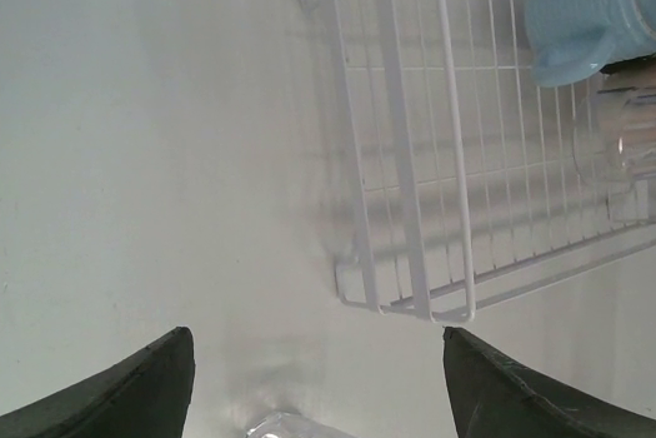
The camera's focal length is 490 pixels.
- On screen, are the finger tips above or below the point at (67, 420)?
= above
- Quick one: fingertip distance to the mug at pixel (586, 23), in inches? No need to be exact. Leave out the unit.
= 15
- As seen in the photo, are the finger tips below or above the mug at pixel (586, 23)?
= below
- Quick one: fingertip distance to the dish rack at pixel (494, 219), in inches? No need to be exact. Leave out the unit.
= 15
